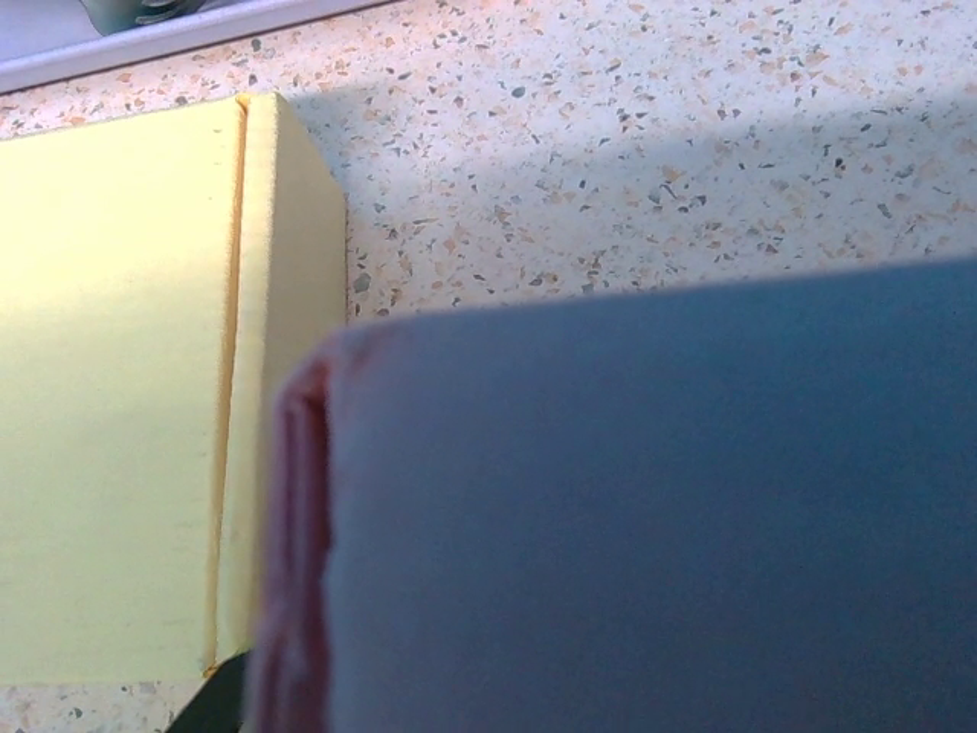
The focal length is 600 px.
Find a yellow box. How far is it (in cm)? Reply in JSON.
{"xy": [174, 240], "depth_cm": 10.6}
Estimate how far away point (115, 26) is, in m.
0.167
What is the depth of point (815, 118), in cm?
13.5
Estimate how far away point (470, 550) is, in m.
0.080
